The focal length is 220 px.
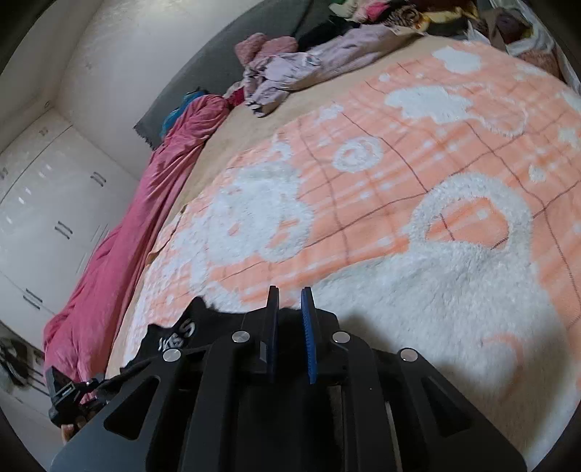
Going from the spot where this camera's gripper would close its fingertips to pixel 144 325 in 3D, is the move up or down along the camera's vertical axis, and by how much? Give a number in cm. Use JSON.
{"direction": "down", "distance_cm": 13.9}

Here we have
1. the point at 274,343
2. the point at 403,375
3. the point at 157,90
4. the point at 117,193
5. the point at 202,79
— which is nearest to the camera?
the point at 403,375

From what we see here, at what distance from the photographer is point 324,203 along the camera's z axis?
21.7 cm

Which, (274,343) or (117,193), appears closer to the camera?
(274,343)

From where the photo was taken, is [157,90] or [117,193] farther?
[117,193]

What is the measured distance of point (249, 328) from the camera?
3.33 inches

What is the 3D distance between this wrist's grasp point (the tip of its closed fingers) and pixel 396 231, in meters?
0.091

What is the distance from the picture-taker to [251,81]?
2.403ft

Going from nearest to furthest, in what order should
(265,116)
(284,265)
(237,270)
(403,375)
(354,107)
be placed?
(403,375) < (284,265) < (237,270) < (354,107) < (265,116)

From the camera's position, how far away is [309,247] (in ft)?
0.647

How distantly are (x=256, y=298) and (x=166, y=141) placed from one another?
4.499 feet

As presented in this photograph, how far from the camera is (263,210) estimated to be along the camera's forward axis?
282mm

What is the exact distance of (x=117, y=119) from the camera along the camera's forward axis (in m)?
1.661

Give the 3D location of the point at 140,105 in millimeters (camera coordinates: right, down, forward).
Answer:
(-1536, -1381, 1604)

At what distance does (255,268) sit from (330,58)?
1.905 ft

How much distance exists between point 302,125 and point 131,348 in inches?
22.77

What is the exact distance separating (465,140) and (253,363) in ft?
0.751

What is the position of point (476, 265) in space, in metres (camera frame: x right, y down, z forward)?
(0.112, 0.016, 0.097)

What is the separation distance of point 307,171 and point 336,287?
0.533 feet

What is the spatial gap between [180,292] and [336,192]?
27.3cm

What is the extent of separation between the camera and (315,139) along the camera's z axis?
30.7 centimetres

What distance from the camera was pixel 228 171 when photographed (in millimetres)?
455

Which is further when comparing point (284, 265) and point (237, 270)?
point (237, 270)

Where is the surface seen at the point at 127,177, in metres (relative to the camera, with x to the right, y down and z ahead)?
(-2.080, -0.784, 2.232)

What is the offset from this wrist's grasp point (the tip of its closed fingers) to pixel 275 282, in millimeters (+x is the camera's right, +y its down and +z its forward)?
(-13, 4, 71)

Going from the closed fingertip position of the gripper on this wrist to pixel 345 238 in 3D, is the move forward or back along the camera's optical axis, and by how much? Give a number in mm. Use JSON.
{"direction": "forward", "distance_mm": 48}

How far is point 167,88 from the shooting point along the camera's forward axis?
1.435 metres
